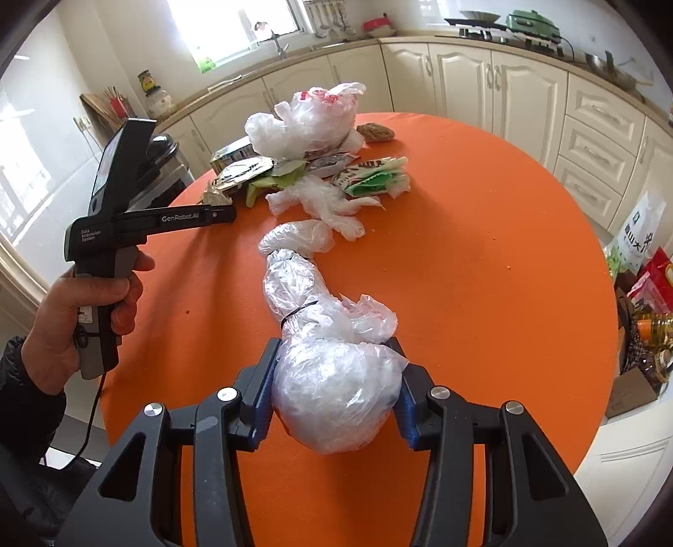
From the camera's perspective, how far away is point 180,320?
0.660ft

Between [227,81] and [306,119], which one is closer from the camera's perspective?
[306,119]

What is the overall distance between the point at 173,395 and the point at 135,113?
1699 mm

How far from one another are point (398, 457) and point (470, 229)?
6.46 inches

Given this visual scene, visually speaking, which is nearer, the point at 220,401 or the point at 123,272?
the point at 220,401

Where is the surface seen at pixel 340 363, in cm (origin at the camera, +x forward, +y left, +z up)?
(8.6, -0.4, -3.0)

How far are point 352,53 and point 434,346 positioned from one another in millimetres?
1747

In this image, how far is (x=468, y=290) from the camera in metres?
0.149

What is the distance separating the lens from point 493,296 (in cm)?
14.1

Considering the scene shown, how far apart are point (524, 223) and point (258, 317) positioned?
0.223 meters

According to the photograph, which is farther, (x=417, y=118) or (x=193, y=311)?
(x=417, y=118)

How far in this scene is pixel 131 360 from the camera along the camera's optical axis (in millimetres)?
189

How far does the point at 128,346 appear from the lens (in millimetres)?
201

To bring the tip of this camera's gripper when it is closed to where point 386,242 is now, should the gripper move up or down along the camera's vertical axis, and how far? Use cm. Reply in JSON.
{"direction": "up", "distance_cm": 6.2}

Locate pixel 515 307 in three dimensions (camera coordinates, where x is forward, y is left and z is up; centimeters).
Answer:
(13.2, -11.6, -2.0)

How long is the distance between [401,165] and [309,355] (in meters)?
0.193

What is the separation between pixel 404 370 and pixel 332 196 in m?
0.161

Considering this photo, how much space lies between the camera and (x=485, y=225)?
175 millimetres

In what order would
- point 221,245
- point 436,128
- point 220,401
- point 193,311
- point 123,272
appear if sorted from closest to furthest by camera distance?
point 220,401 < point 123,272 < point 193,311 < point 221,245 < point 436,128

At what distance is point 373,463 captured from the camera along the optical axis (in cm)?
10.6

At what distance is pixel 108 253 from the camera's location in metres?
0.137

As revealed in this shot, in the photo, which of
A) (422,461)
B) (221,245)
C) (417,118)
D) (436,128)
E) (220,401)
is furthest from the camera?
(417,118)

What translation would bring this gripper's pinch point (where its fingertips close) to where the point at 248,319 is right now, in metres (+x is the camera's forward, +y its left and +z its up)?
(0.053, 0.061, 0.005)

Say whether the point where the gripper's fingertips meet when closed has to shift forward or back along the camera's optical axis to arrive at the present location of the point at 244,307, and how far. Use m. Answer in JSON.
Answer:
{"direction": "forward", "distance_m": 0.060}

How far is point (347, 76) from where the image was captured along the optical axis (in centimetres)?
125.9

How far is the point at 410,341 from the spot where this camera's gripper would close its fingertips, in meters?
0.047

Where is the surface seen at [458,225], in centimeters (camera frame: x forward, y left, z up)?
(18.3, -10.0, 4.0)
